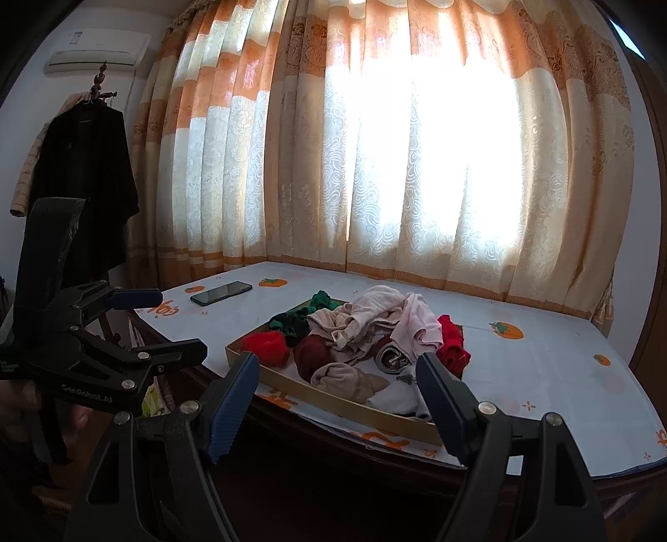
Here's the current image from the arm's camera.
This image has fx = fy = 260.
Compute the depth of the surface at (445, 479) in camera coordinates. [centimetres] 18.0
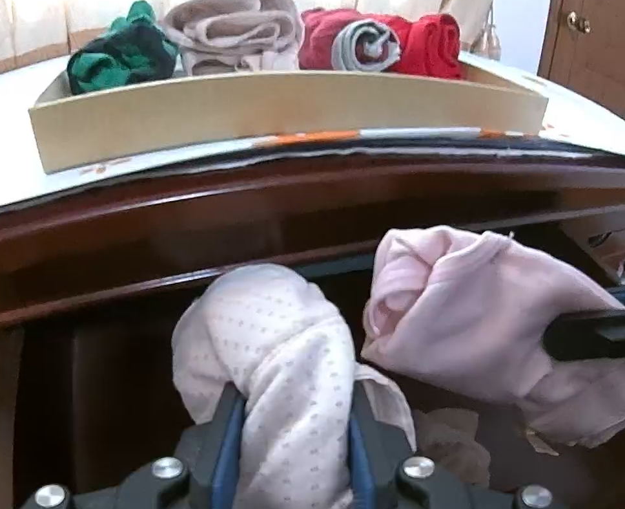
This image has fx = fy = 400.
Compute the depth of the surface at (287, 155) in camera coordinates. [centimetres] 15.9
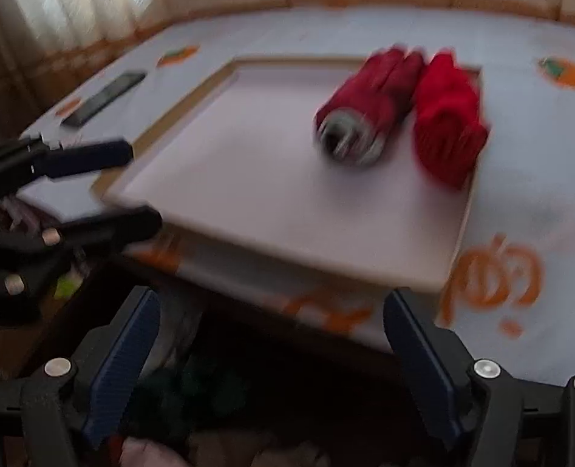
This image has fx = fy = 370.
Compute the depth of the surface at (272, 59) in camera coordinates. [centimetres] 41.2
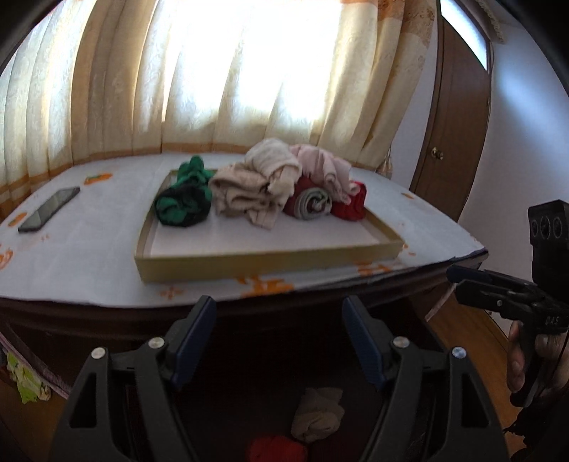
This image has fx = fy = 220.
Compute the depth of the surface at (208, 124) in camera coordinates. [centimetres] 55.0
